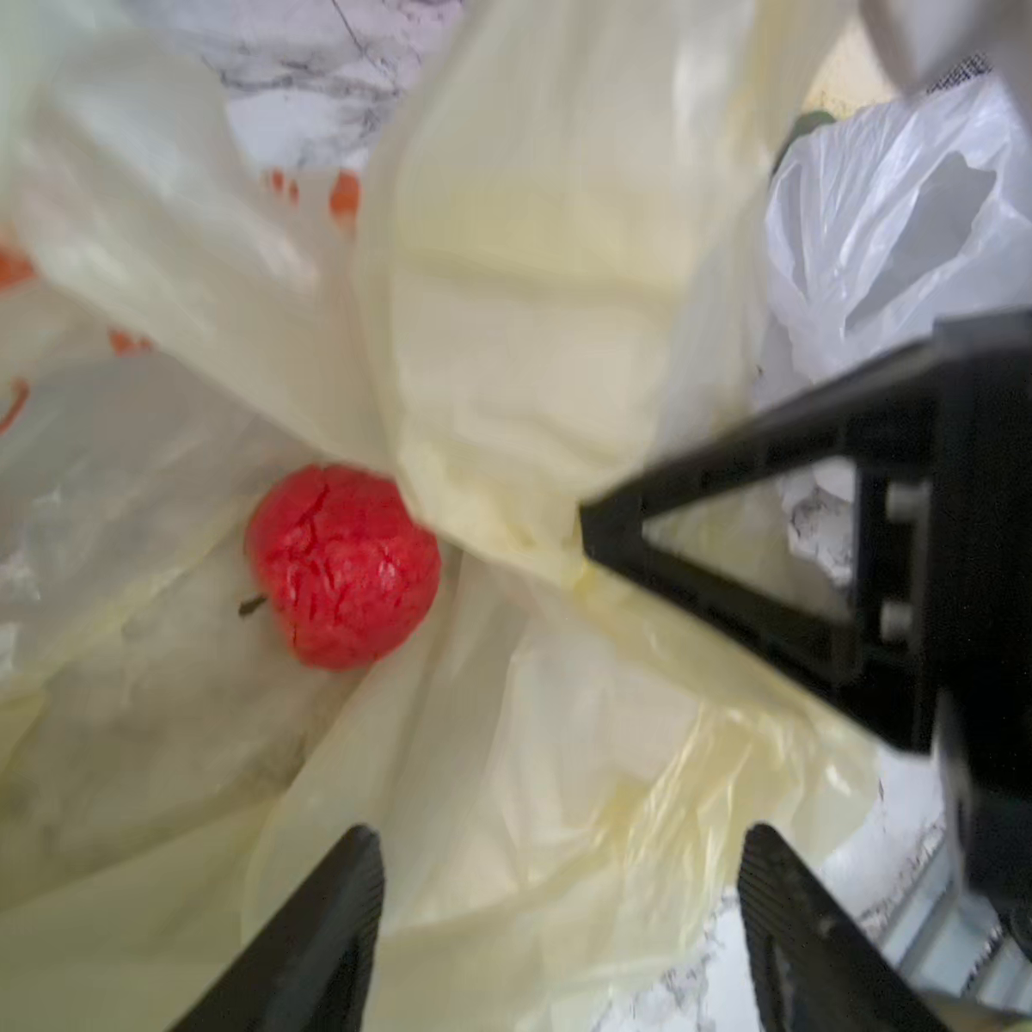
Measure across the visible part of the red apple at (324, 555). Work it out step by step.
Real span ≈ 6.6 cm
Edges: (259, 503), (415, 628)
Span in the image = √((415 - 259)² + (628 - 503)²) = 200 px
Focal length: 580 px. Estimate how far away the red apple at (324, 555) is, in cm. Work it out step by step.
Depth = focal length · real span / span in the image = 580 · 6.6 / 200 = 19.1 cm
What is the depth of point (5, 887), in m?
0.17
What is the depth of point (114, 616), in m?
0.20
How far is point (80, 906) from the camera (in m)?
0.17
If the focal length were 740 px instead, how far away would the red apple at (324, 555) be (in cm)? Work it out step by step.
Depth = focal length · real span / span in the image = 740 · 6.6 / 200 = 24.4 cm
